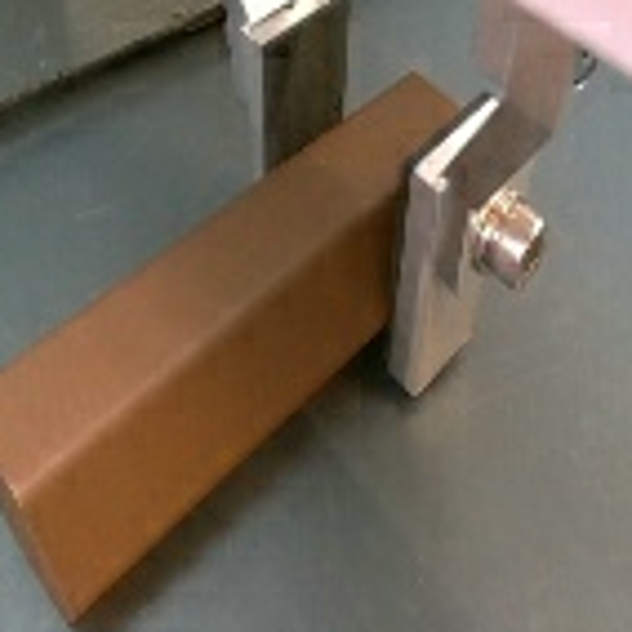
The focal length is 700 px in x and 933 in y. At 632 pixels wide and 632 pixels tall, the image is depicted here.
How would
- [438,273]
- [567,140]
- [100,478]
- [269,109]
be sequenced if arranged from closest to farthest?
[100,478] < [438,273] < [269,109] < [567,140]

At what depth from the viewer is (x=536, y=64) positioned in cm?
11.5

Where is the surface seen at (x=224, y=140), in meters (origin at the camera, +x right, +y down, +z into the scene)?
(-0.023, -0.033, 0.181)

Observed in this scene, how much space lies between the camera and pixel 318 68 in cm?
15.7

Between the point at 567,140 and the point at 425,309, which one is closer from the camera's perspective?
the point at 425,309

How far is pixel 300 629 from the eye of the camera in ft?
0.373

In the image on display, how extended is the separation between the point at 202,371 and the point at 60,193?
0.068 metres

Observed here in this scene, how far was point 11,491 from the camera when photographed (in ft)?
0.335

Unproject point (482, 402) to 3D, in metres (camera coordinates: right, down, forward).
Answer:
(0.034, 0.013, 0.142)

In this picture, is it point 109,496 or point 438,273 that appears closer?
point 109,496

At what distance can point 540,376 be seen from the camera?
147 mm

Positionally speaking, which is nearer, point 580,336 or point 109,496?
point 109,496

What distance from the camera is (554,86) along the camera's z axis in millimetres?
117

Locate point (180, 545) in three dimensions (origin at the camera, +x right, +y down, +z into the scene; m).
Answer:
(-0.024, 0.030, 0.120)

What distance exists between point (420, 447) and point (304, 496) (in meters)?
0.024

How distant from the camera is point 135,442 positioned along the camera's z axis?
0.372ft

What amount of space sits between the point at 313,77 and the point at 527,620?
0.314 ft

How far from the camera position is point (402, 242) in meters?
0.145

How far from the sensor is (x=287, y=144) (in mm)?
160

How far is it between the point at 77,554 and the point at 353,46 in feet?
0.454

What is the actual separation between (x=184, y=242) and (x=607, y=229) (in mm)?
105

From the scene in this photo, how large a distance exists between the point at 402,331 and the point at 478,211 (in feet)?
0.078

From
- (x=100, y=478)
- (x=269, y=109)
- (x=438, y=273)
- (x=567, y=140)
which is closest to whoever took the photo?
(x=100, y=478)
